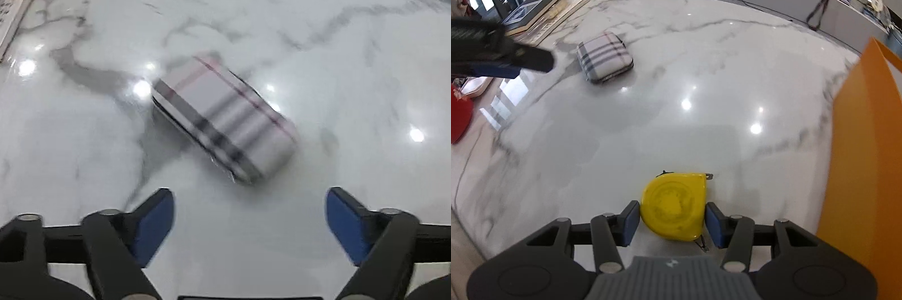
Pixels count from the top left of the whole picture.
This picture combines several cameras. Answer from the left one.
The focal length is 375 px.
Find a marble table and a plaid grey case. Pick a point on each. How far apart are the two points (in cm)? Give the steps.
Marble table: at (373, 53), depth ≈ 37.7 cm
Plaid grey case: at (226, 119), depth ≈ 26.2 cm
Gap across the image ≈ 15.9 cm
Depth gap = 37.7 − 26.2 = 11.5 cm
Total distance = √(gap across the image² + depth gap²) = √(15.9² + 11.5²) = 19.6 cm
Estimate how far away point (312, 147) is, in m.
0.29
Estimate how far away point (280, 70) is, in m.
0.33
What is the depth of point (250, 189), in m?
0.26
